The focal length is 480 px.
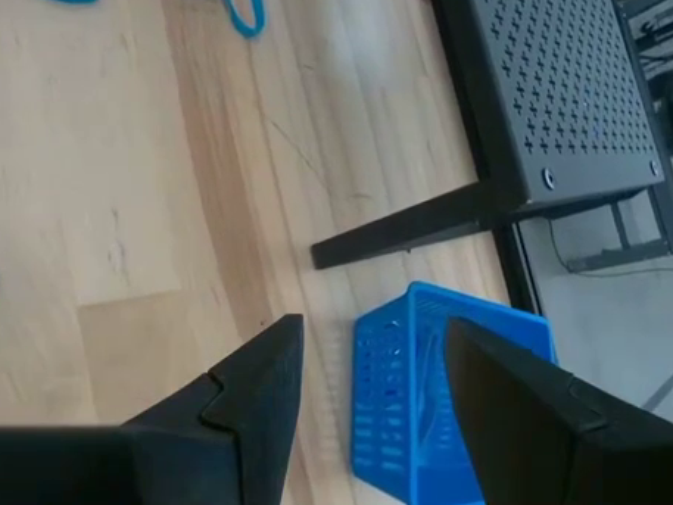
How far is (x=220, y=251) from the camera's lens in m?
0.242

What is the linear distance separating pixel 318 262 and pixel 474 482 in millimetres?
146

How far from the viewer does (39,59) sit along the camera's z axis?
0.204 metres

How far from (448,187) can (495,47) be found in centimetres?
21.9

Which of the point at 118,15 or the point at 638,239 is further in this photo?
the point at 638,239

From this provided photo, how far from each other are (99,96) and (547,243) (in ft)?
8.003

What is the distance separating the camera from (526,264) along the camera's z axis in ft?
1.400

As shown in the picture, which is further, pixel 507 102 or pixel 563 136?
pixel 563 136

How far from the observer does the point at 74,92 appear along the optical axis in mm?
210

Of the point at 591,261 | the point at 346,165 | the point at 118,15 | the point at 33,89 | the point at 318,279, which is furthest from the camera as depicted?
the point at 591,261

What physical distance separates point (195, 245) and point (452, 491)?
177 millimetres

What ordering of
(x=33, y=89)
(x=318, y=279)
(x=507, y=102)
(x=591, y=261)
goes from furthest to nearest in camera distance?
1. (x=591, y=261)
2. (x=318, y=279)
3. (x=33, y=89)
4. (x=507, y=102)

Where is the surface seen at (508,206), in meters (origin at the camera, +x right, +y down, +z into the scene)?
(0.067, -0.018, 0.185)

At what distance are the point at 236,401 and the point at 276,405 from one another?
0.041 ft

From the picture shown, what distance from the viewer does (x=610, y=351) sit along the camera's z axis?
8.457 feet

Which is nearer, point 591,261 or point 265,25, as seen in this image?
point 265,25

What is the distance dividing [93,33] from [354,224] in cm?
17.5

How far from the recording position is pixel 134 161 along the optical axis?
0.222 metres

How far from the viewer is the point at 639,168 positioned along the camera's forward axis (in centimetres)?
27.2

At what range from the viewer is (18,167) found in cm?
19.0

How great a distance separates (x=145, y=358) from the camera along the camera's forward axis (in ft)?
0.678

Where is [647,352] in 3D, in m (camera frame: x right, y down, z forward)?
(1.925, 0.620, 2.913)

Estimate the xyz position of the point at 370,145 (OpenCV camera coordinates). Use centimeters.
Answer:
(2.4, -7.7, 34.0)
